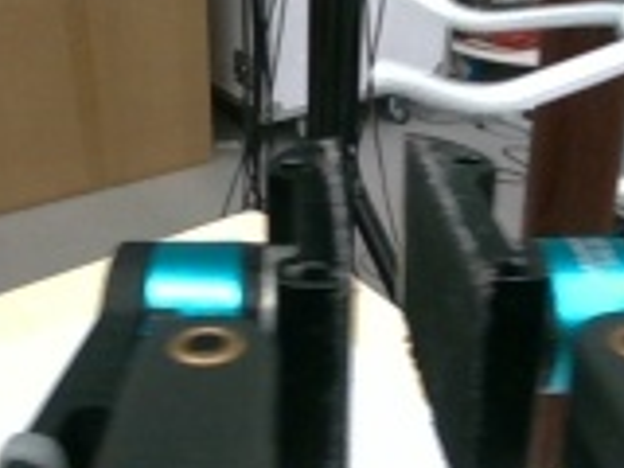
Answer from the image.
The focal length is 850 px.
Compare the point at [48, 294] with the point at [56, 33]: which one is closer to the camera?
[A] the point at [48, 294]
[B] the point at [56, 33]
-> [A] the point at [48, 294]
Compare the point at [407, 48] with the point at [44, 216]: which one is closer to the camera?
[A] the point at [407, 48]
[B] the point at [44, 216]
-> [B] the point at [44, 216]
Compare the point at [44, 228] with the point at [349, 1]: which one is closer to the camera?
[A] the point at [349, 1]
[B] the point at [44, 228]
-> [A] the point at [349, 1]
please estimate depth for the point at [52, 107]
[A] 3.59 m
[B] 5.94 m
[C] 2.17 m
[D] 1.31 m
-> [C] 2.17 m
Compute the norm of the vector from the point at [349, 1] to the point at [407, 48].
[A] 0.46 m
[B] 1.29 m
[C] 0.27 m
[D] 0.77 m
-> [B] 1.29 m
Not the pixel distance, the real one: how far is the point at [56, 33] from the point at [44, 228]?
[A] 0.50 m
[B] 0.26 m
-> [A] 0.50 m
